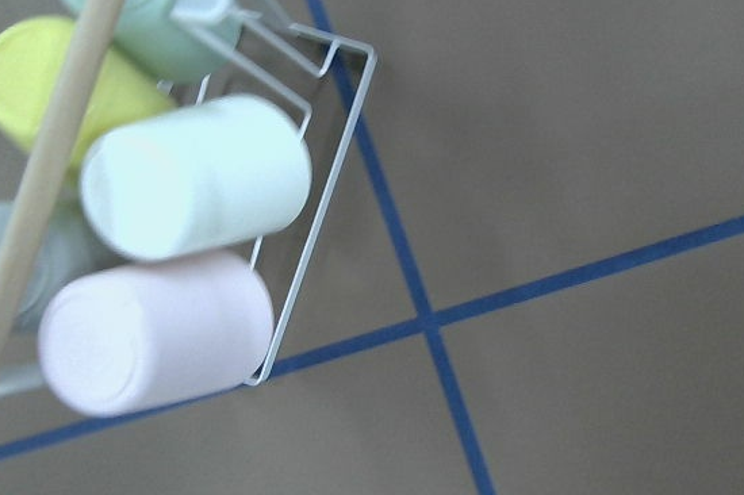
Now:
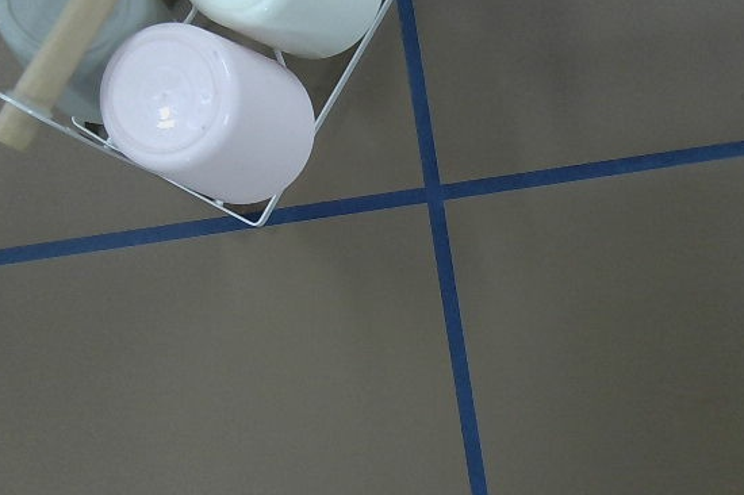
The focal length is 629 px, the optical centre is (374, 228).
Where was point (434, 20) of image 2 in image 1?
[398, 147]
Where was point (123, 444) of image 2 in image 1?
out of view
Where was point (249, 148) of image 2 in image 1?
[183, 373]
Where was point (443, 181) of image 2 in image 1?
[434, 308]
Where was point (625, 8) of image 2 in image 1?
[595, 93]
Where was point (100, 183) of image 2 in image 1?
hidden
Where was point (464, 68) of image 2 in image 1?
[436, 189]
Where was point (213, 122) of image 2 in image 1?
[133, 369]
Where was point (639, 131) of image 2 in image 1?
[634, 221]
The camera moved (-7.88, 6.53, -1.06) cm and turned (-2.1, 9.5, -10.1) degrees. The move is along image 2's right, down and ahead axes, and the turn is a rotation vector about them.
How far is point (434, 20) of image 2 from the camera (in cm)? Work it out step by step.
Same point in image 1: (398, 147)
Lens distortion: small
Corrected for the turn = (398, 147) rotated by (2.1, -9.5, 10.1) degrees = (310, 119)
Shift in x = 310 - 434 = -124 px
Pixels from centre = 310 - 374 = -64 px
Depth = (focal length * move right - pixels from centre * move ahead) / shift = (629 * (-7.88) - (-64) * (-1.06)) / (-124) = (-4956.52 - 67.84) / (-124) = -5024.36 / (-124) = 40.5 cm
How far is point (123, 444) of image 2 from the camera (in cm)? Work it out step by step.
Same point in image 1: out of view, so can't triangulate
Depth by eye ~ 39.1 cm
